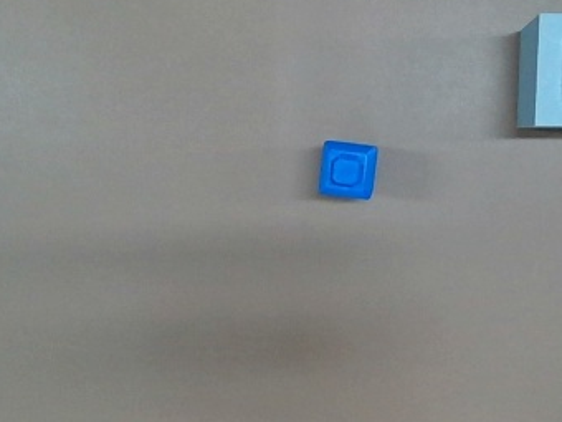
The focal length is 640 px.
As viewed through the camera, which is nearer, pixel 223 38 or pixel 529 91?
pixel 529 91

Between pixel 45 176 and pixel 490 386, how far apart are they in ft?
1.595

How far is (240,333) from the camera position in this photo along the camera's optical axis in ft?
2.120

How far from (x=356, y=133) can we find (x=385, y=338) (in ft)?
0.668

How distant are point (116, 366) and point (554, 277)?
0.448 meters

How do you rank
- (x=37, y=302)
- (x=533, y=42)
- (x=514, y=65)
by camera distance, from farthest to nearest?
1. (x=37, y=302)
2. (x=514, y=65)
3. (x=533, y=42)

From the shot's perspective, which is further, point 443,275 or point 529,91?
point 443,275

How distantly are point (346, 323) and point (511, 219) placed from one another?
0.191 meters

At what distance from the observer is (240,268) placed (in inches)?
25.25

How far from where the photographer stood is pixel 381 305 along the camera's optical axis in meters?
0.620

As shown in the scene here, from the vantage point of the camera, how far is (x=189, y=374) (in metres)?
0.658

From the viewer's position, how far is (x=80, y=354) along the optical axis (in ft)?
2.211

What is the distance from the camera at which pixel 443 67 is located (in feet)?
1.936

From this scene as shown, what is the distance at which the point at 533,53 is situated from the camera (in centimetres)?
51.6

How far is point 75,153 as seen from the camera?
2.153ft

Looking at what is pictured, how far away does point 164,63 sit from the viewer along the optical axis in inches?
24.98

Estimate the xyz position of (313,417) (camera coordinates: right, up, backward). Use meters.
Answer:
(0.033, -0.210, -0.641)

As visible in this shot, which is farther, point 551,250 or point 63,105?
point 63,105

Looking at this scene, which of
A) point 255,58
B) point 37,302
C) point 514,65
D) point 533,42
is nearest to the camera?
point 533,42

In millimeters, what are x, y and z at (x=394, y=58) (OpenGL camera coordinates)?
(107, 143, -597)

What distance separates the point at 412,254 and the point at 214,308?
20.5 centimetres

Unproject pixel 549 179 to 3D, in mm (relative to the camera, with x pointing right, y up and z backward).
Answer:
(256, 31, -581)

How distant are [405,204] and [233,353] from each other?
0.749ft
